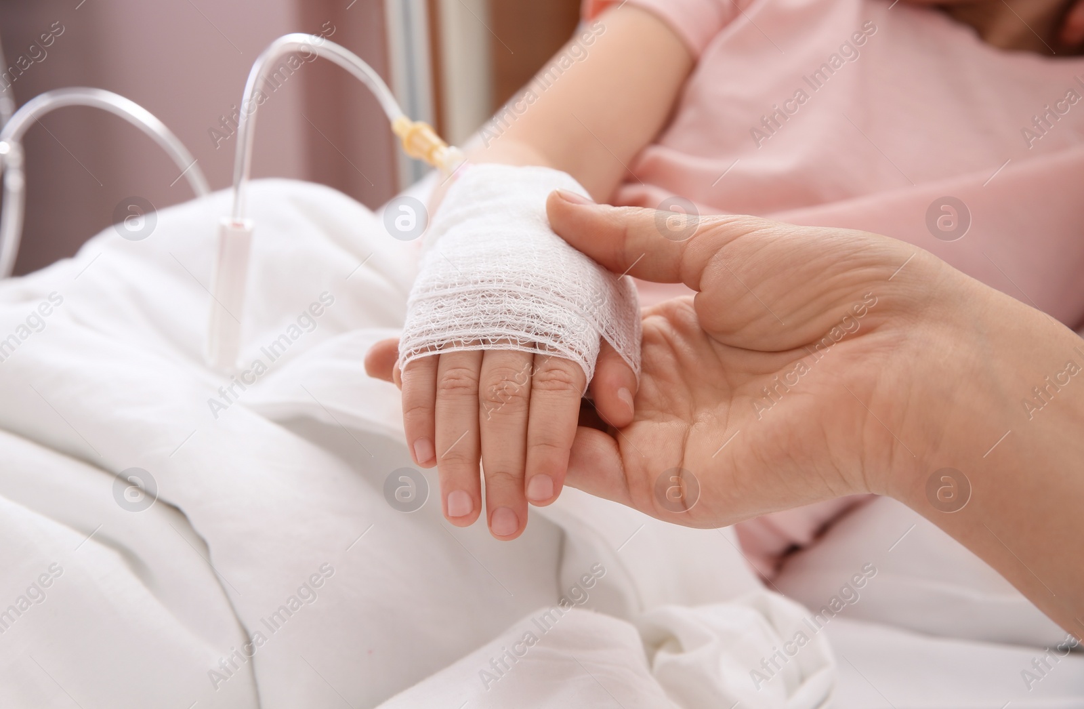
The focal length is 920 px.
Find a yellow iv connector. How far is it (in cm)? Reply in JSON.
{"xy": [427, 144], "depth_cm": 36.0}
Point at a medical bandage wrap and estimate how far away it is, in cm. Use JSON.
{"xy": [514, 278], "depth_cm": 26.1}
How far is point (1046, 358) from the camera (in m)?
0.250
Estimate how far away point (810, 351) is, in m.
0.270
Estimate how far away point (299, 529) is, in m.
0.274
